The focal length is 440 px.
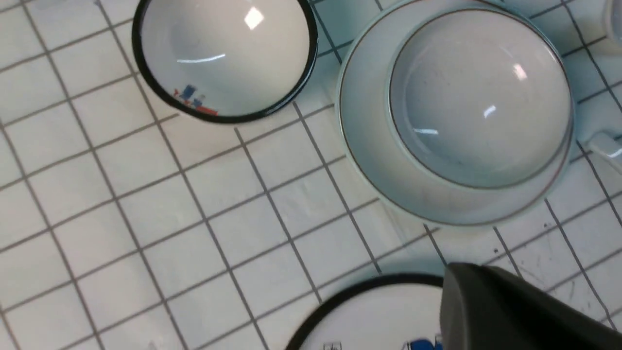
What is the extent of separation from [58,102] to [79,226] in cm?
8.7

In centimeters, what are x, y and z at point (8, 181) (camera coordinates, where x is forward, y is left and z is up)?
(29.4, 20.4, -0.1)

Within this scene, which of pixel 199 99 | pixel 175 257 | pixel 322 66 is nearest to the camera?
pixel 199 99

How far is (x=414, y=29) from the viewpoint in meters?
0.29

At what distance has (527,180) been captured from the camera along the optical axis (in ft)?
0.95

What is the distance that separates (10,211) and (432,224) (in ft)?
0.94

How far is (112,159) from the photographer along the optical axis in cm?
30.3

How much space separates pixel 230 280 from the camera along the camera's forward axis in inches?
11.98

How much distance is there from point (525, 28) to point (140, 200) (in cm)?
29.9

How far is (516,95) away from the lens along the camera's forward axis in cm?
33.4

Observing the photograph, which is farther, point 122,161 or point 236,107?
point 122,161

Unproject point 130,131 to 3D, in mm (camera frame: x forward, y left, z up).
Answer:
(307, 127, 34)

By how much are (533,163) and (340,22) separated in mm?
172

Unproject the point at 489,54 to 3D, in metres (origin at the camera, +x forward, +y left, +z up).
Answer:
(0.334, -0.134, 0.095)

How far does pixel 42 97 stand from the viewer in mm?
302

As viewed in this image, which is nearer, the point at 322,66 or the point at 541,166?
the point at 541,166

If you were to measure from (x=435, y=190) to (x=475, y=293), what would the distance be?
23.6 centimetres

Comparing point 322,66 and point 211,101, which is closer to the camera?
point 211,101

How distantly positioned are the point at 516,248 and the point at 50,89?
13.89 inches

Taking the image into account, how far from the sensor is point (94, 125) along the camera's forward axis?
304 mm

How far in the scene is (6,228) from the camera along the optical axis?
0.29 meters

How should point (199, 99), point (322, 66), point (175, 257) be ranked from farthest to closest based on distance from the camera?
1. point (322, 66)
2. point (175, 257)
3. point (199, 99)

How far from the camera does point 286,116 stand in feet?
1.05
